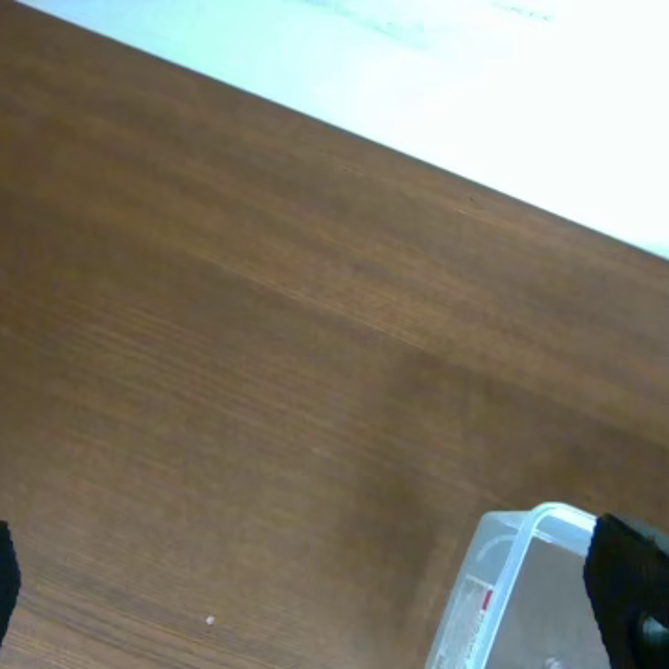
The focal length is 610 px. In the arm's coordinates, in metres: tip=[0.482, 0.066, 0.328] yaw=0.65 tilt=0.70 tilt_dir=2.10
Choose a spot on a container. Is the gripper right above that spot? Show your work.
Container: at (521, 629)
Where the gripper would land: (252, 498)
Gap right in the picture ≈ 0.193 m
Gap up in the picture ≈ -0.089 m
Picture right, in the arm's axes = (cos(yaw), sin(yaw)) = (cos(0.65), sin(0.65)) = (0.796, 0.605)
Picture up, in the arm's axes = (-sin(yaw), cos(yaw)) = (-0.605, 0.796)
Move = gap right * picture right + gap up * picture up = 0.193 * (0.796, 0.605) + (-0.089) * (-0.605, 0.796) = (0.207, 0.046) m
Target = tip + move = (0.482, 0.066) + (0.207, 0.046) = (0.689, 0.112) m
Length of the move = sqrt(0.207^2 + 0.046^2) = 0.212 m
Lined up (within 0.02 m)? 0.212 >= 0.02, so no
